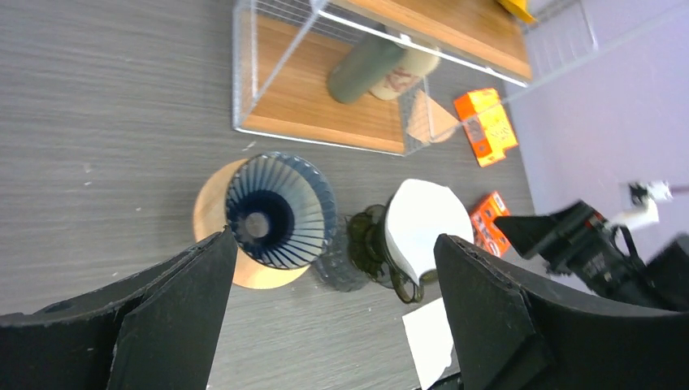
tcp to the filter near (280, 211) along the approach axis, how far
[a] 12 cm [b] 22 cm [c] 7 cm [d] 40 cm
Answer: a
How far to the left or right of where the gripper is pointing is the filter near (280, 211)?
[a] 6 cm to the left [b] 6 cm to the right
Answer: a
